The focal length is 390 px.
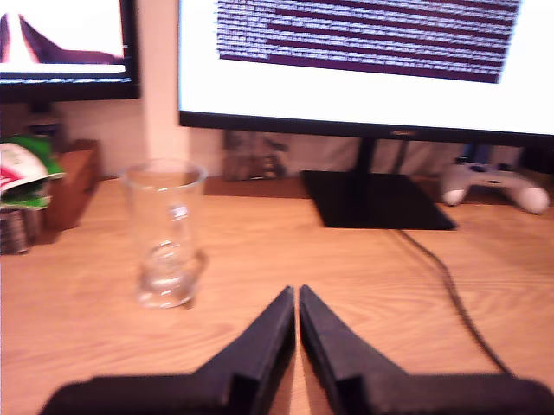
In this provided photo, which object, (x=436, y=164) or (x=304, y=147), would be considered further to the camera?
(x=436, y=164)

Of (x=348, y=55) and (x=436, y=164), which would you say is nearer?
(x=348, y=55)

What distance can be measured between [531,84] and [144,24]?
0.483 m

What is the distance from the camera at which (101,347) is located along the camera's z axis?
0.290 m

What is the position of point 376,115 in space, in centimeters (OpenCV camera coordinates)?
(10.8, -12.3, 47.8)

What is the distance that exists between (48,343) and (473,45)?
0.515 metres

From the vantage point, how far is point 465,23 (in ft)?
1.453

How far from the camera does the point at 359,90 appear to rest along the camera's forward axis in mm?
463

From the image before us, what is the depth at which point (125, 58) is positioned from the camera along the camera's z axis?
0.459m

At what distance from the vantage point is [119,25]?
44.1cm

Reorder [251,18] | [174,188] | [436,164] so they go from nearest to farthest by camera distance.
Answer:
[174,188] → [251,18] → [436,164]

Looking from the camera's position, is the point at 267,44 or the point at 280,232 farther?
the point at 280,232

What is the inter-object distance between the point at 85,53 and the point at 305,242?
32.3cm

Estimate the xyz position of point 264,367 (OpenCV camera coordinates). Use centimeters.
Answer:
(-0.5, 3.2, 8.2)

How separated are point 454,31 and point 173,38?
340mm

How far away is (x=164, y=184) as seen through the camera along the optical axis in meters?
0.330

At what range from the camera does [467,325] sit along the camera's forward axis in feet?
1.174

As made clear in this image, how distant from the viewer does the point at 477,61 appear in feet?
1.520

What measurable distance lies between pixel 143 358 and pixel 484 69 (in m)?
0.474

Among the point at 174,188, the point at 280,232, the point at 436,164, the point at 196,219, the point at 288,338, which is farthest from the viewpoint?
the point at 436,164

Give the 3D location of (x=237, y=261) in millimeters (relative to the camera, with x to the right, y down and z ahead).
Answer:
(-52, 48, 407)

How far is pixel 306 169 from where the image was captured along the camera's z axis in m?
0.656

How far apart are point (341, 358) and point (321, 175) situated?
0.566 meters
